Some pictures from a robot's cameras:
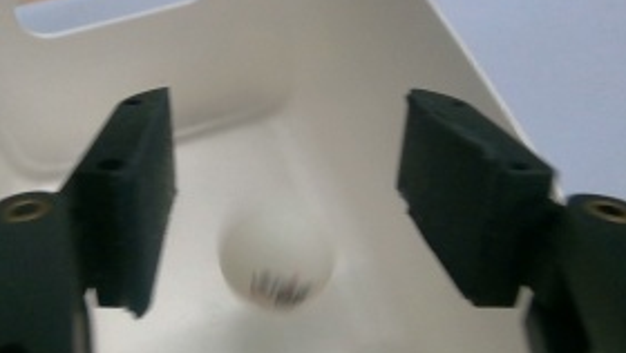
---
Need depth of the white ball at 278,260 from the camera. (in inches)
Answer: 10.1 inches or so.
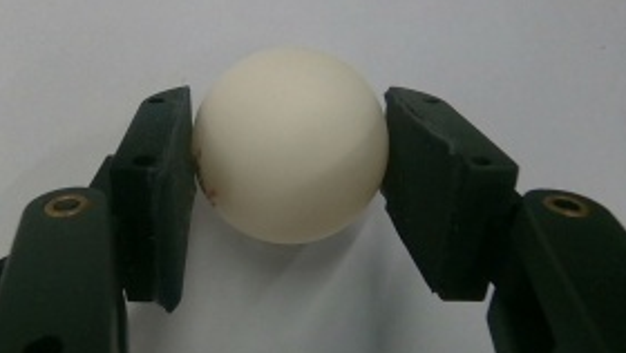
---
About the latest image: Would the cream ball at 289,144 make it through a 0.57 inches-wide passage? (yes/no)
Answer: no
